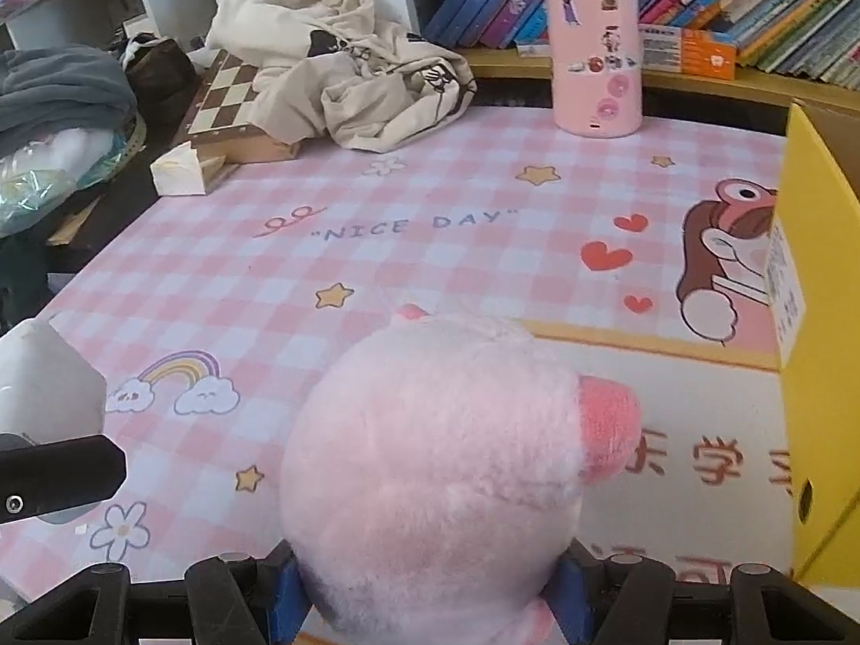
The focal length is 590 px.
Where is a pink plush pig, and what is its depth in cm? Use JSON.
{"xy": [438, 490], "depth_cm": 9.7}
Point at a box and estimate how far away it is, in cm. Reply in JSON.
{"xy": [854, 420], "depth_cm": 16.5}
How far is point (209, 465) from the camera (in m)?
0.299
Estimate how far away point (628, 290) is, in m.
0.338
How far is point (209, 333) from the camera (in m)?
0.379
